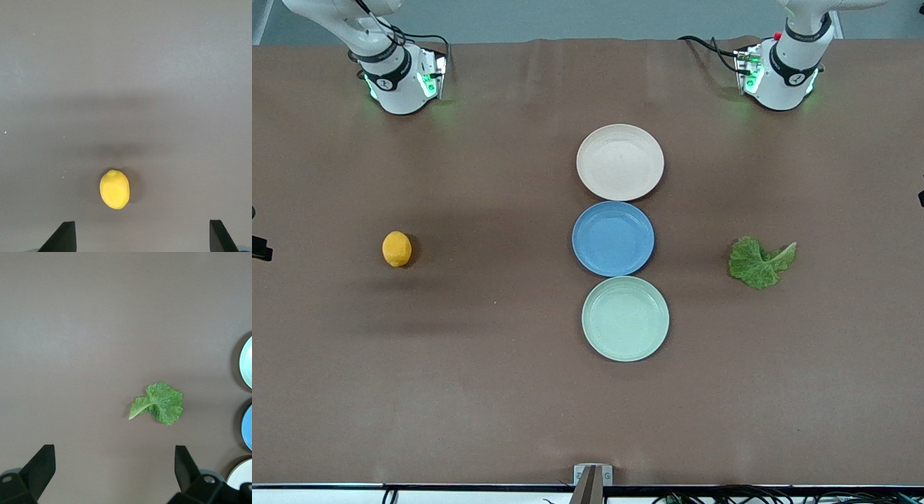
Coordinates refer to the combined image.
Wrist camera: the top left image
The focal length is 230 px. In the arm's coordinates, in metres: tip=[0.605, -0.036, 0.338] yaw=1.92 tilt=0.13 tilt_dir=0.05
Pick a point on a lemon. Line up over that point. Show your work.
Lemon: at (114, 188)
Spot straight below the gripper: (157, 131)
Offset right in the image ≈ -0.089 m
Offset up in the image ≈ -0.113 m
Image right, in the arm's axes = (cos(yaw), sin(yaw)) = (cos(1.92), sin(1.92)) = (-0.342, 0.940)
Image up, in the arm's axes = (-sin(yaw), cos(yaw)) = (-0.940, -0.342)
Move = offset right * image right + offset up * image up = -0.089 * (-0.342, 0.940) + (-0.113) * (-0.940, -0.342) = (0.137, -0.045) m
Goal = tip + move = (0.605, -0.036) + (0.137, -0.045) = (0.742, -0.081) m
Length of the move = sqrt(0.137^2 + (-0.045)^2) = 0.144 m
Already lined up (within 0.02 m)? 0.144 >= 0.02, so no
